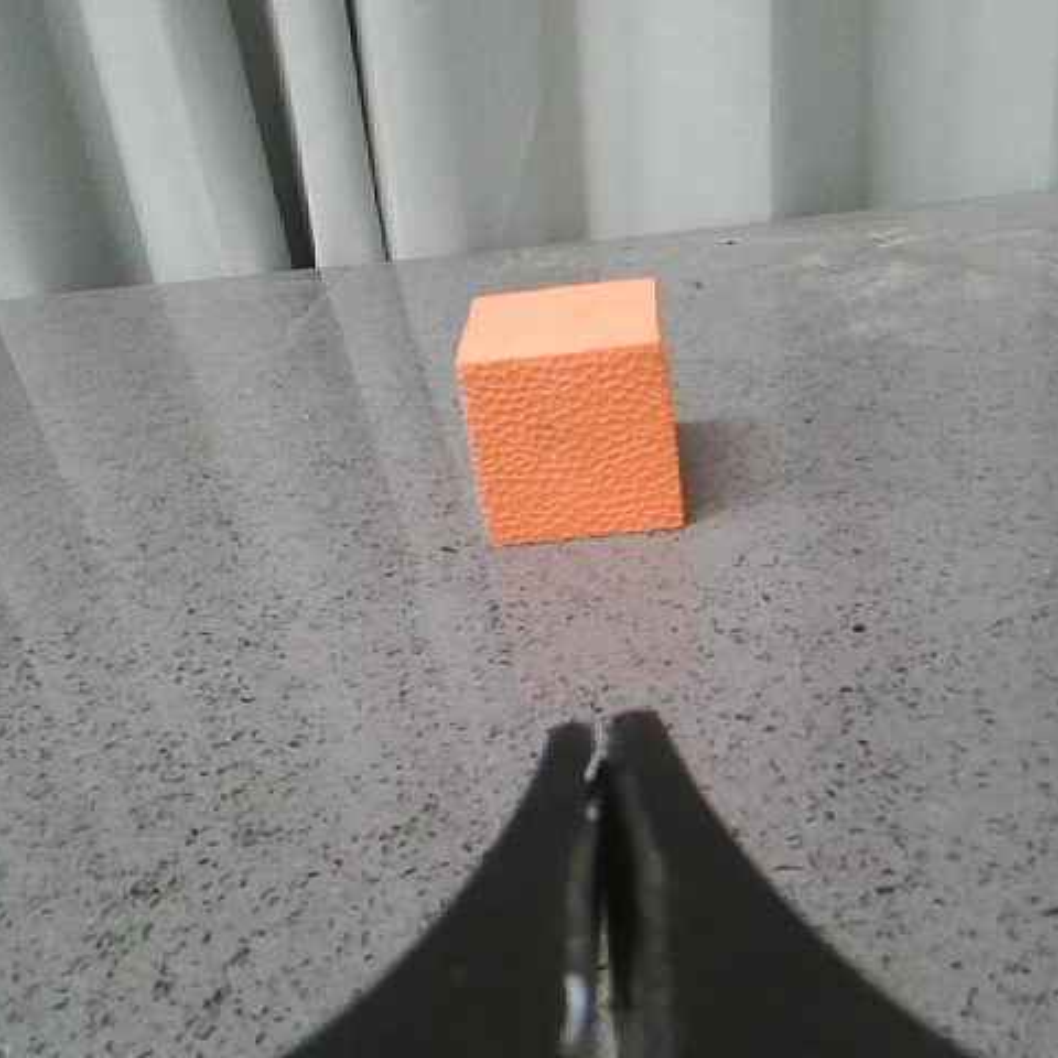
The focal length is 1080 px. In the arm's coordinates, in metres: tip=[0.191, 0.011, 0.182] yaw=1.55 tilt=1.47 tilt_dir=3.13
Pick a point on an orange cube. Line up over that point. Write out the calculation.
Orange cube: pixel (560, 364)
Spot straight below the gripper: below the image
Offset right in the image ≈ -0.016 m
Offset up in the image ≈ 0.194 m
Image right, in the arm's axes = (cos(yaw), sin(yaw)) = (cos(1.55), sin(1.55)) = (0.021, 1.000)
Image up, in the arm's axes = (-sin(yaw), cos(yaw)) = (-1.000, 0.021)
Move = offset right * image right + offset up * image up = -0.016 * (0.021, 1.000) + 0.194 * (-1.000, 0.021) = (-0.194, -0.012) m
Target = tip + move = (0.191, 0.011) + (-0.194, -0.012) = (-0.003, -0.001) m
Distance to move = sqrt((-0.194)^2 + (-0.012)^2) = 0.194 m
Already lined up (within 0.02 m)? 0.194 >= 0.02, so no
